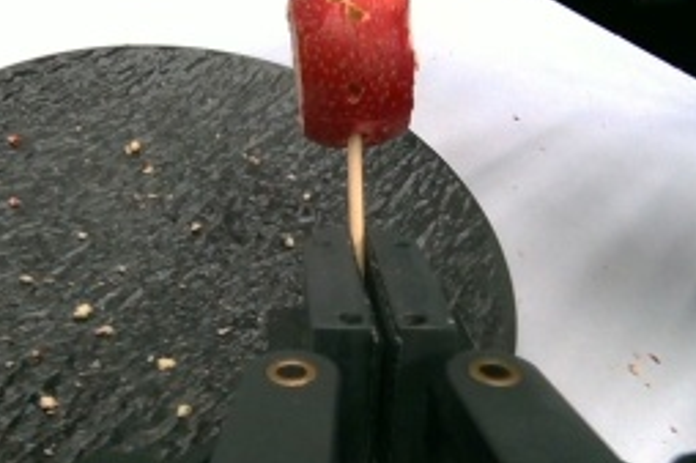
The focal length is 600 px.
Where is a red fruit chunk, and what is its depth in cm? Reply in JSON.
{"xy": [354, 67], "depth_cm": 9.3}
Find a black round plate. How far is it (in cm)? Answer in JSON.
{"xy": [9, 220], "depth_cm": 18.7}
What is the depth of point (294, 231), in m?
0.216
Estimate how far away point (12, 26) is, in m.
0.282
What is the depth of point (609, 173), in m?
0.308
